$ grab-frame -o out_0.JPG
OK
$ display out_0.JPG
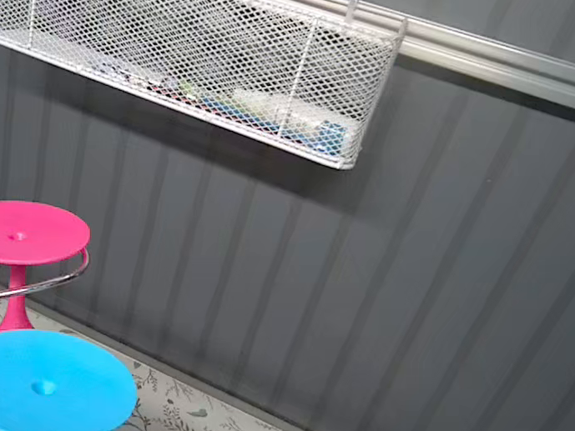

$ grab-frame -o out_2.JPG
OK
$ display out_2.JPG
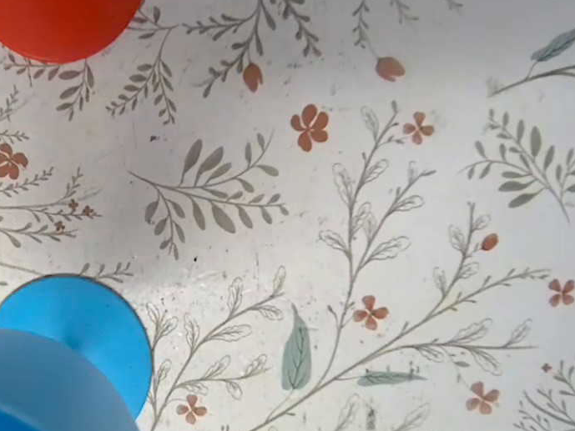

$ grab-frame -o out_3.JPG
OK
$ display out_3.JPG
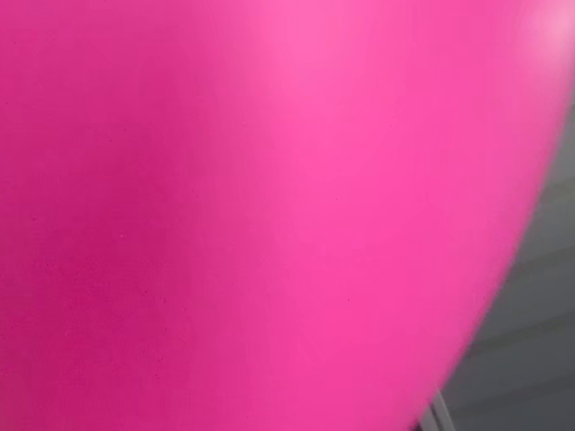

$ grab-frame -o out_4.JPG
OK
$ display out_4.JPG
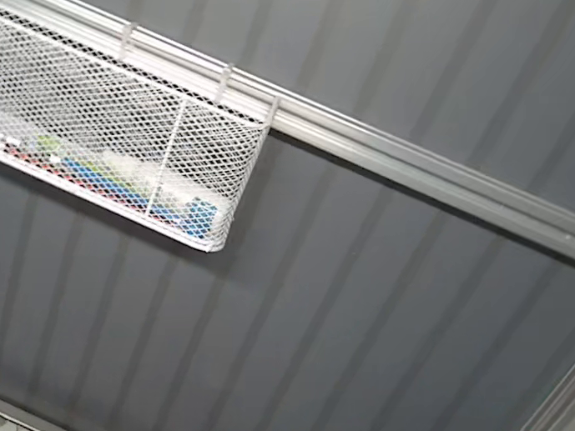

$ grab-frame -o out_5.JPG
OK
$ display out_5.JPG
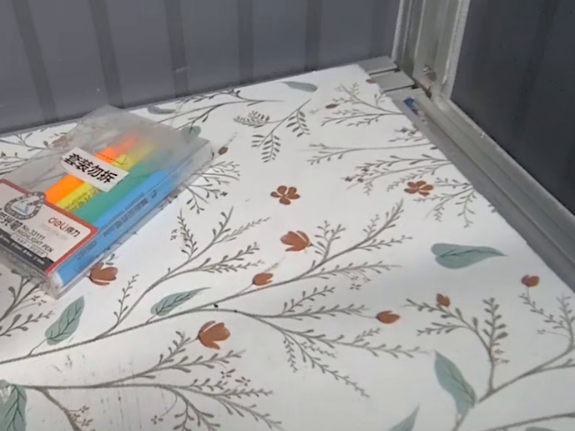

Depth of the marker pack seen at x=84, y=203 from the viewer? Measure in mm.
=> 313 millimeters
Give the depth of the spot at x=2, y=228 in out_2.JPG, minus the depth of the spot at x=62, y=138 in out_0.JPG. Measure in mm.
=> -478 millimeters
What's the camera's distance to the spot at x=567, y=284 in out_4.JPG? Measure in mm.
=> 603 millimeters
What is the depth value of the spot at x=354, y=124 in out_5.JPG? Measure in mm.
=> 402 millimeters
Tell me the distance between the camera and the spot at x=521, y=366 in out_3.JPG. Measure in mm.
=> 612 millimeters
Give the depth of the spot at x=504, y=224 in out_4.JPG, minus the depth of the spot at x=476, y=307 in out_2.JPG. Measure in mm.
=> 297 millimeters
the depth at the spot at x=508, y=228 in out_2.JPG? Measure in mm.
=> 269 millimeters
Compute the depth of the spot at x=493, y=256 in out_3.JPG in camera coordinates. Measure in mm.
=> 74 millimeters
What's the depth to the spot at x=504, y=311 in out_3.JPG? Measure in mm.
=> 606 millimeters
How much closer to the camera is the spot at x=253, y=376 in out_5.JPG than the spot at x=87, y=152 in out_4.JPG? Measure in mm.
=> 209 millimeters
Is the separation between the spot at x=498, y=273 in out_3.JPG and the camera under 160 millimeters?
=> yes
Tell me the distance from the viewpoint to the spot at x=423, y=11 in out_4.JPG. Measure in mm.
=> 523 millimeters
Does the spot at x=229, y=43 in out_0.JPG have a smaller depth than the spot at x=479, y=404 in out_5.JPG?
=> no
